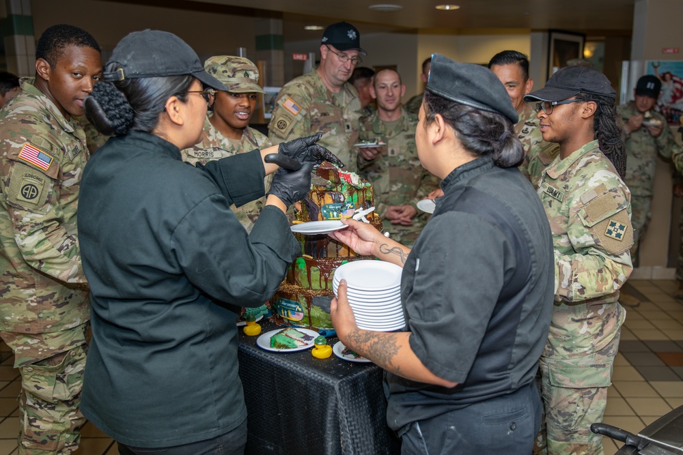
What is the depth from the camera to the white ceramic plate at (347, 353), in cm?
186.1
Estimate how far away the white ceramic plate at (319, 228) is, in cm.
196.6
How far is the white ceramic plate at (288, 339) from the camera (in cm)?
200.2
